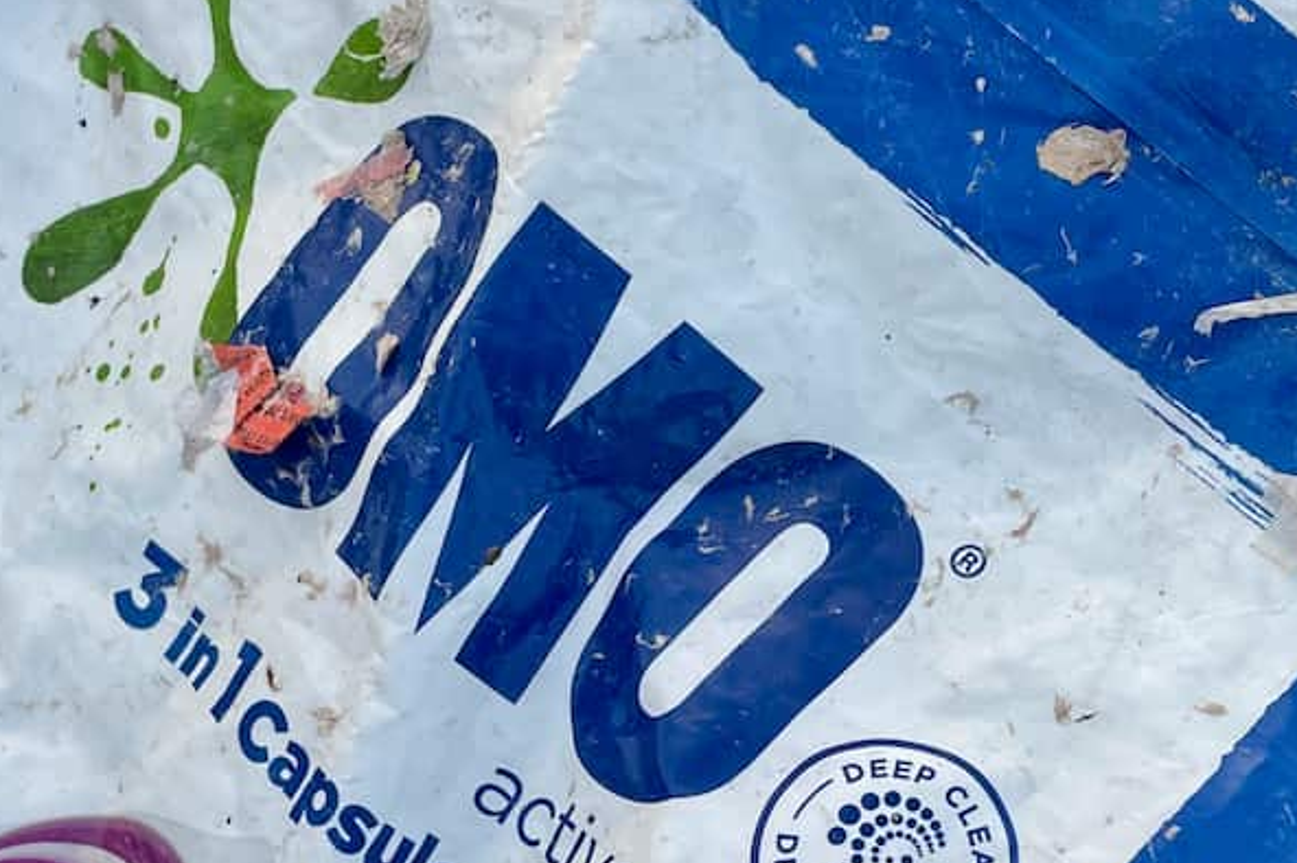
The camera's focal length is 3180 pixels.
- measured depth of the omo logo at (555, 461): 441 millimeters.
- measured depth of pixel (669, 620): 438 millimeters.
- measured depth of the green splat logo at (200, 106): 459 millimeters.
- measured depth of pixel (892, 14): 429 millimeters.
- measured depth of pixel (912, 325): 432 millimeters.
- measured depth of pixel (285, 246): 452 millimeters.
